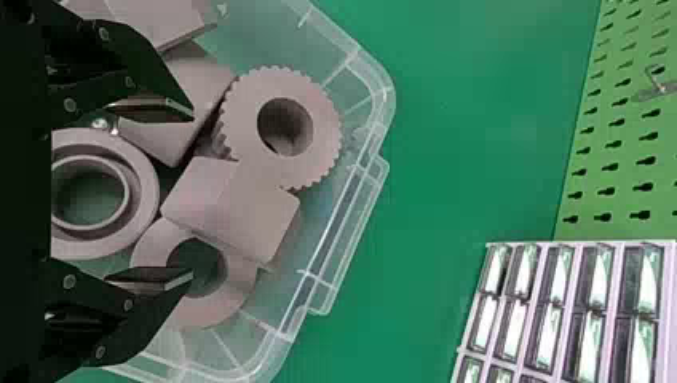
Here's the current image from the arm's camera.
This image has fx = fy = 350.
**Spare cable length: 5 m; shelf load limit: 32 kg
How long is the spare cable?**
5 m

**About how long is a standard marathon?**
A standard marathon is about 42.2 kilometers long.

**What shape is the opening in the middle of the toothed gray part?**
The opening is round.

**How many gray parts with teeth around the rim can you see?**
There is one gray part with teeth around its rim.

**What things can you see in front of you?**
Gray parts, a clear plastic bin, a green perforated panel, a divided tray and black gripper fingers.

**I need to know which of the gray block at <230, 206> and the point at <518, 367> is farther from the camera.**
The point at <518, 367>

